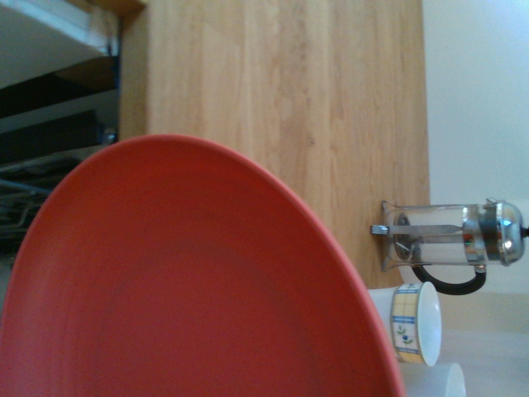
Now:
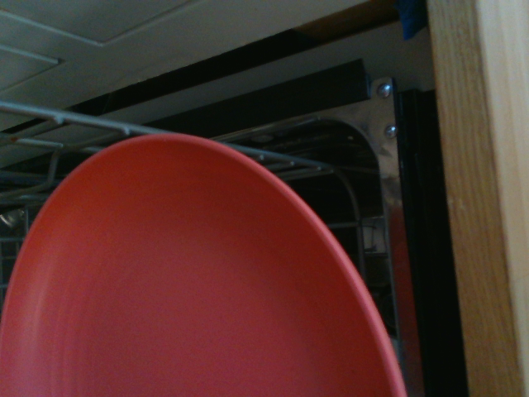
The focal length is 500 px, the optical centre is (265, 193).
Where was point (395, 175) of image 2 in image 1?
hidden
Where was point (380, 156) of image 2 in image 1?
hidden
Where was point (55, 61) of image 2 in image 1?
out of view
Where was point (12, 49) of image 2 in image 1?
out of view
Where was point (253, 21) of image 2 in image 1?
out of view
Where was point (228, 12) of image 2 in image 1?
out of view
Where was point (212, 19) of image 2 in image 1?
out of view
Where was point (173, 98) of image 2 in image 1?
out of view
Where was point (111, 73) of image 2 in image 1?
out of view
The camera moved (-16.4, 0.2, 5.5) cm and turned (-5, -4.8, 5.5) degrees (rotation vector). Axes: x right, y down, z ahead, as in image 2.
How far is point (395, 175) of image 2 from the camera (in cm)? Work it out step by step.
Same point in image 1: hidden, so can't triangulate
Depth: about 29.6 cm
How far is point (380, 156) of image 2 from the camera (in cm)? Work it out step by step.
Same point in image 1: hidden, so can't triangulate
Depth: about 30.4 cm
